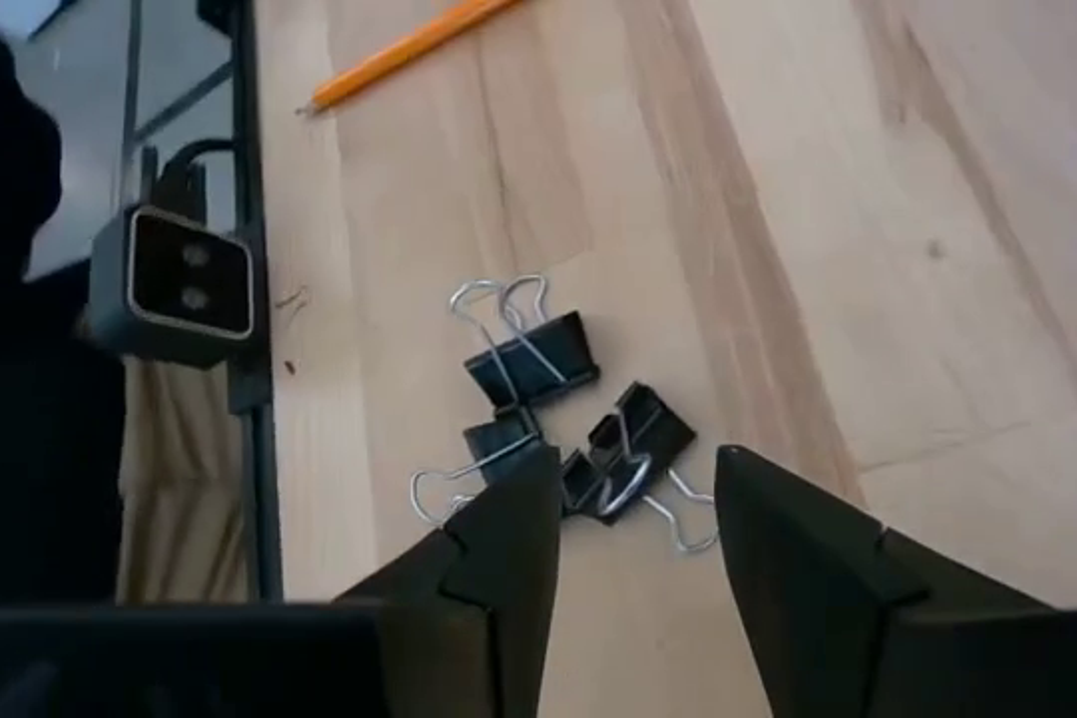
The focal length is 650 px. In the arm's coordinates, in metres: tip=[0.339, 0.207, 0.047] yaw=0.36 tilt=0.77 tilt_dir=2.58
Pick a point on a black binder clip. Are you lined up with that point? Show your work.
Black binder clip: pixel (537, 367)
Spot straight below the gripper: (727, 482)
Gap right in the image ≈ -0.047 m
Gap up in the image ≈ 0.031 m
Image right, in the arm's axes = (cos(yaw), sin(yaw)) = (cos(0.36), sin(0.36)) = (0.936, 0.352)
Image up, in the arm's axes = (-sin(yaw), cos(yaw)) = (-0.352, 0.936)
Move = gap right · image right + gap up · image up = -0.047 · (0.936, 0.352) + 0.031 · (-0.352, 0.936) = (-0.055, 0.012) m
Target = tip + move = (0.339, 0.207) + (-0.055, 0.012) = (0.284, 0.219) m
Length of the move = √((-0.055)² + 0.012²) = 0.056 m
Lined up (within 0.02 m)? 0.056 ≥ 0.02, so no
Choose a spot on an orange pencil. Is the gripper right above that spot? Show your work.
Orange pencil: pixel (367, 76)
Spot straight below the gripper: (727, 482)
Gap right in the image ≈ -0.127 m
Gap up in the image ≈ 0.151 m
Image right, in the arm's axes = (cos(yaw), sin(yaw)) = (cos(0.36), sin(0.36)) = (0.936, 0.352)
Image up, in the arm's axes = (-sin(yaw), cos(yaw)) = (-0.352, 0.936)
Move = gap right · image right + gap up · image up = -0.127 · (0.936, 0.352) + 0.151 · (-0.352, 0.936) = (-0.172, 0.097) m
Target = tip + move = (0.339, 0.207) + (-0.172, 0.097) = (0.167, 0.304) m
Length of the move = √((-0.172)² + 0.097²) = 0.197 m
Lined up (within 0.02 m)? 0.197 ≥ 0.02, so no
